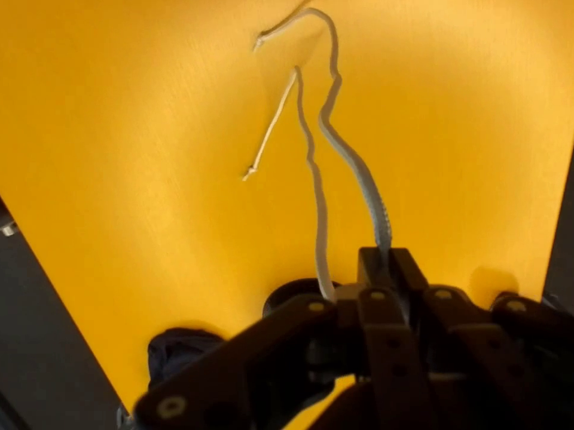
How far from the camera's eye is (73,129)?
67.7cm

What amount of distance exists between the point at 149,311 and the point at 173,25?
539 millimetres

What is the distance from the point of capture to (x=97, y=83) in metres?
0.635

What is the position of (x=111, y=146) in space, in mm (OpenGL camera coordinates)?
(-268, 106, -685)

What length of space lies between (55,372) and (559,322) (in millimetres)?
2452

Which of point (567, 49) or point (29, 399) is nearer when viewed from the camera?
point (567, 49)

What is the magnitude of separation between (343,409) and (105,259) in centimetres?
79.8

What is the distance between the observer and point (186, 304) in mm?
853

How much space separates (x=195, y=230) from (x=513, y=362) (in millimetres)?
698

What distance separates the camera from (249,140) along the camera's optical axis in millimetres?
660

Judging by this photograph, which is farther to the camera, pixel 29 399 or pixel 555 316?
pixel 29 399

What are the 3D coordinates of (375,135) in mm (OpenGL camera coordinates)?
(124, 111, -612)

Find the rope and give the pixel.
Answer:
[369,184]

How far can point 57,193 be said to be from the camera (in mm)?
738

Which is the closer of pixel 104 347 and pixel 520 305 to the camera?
pixel 520 305

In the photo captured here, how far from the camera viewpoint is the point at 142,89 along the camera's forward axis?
0.634 metres

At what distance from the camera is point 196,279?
816 millimetres

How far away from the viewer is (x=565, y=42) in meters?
0.536
